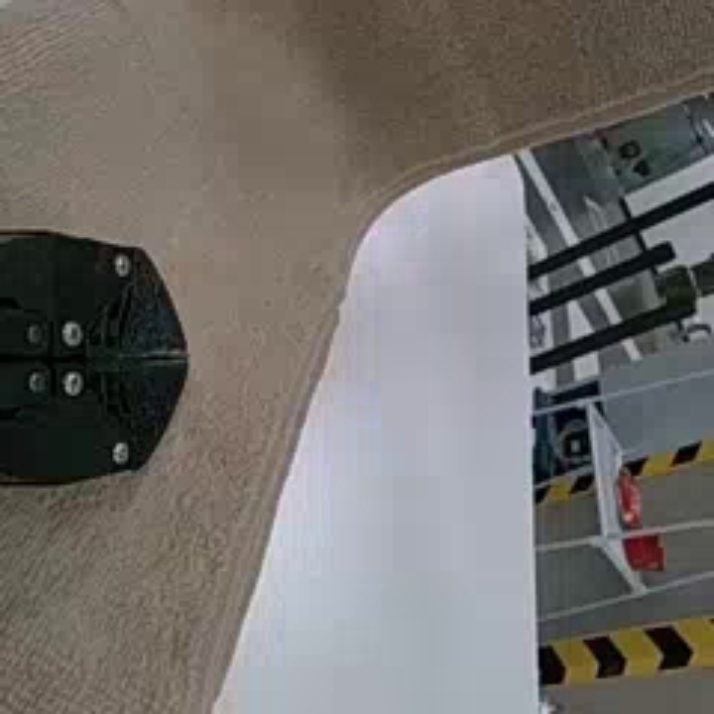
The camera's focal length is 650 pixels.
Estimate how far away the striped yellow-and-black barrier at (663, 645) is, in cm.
173.8
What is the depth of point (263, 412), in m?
0.232
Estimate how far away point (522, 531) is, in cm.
42.1
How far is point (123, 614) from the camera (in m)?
0.170
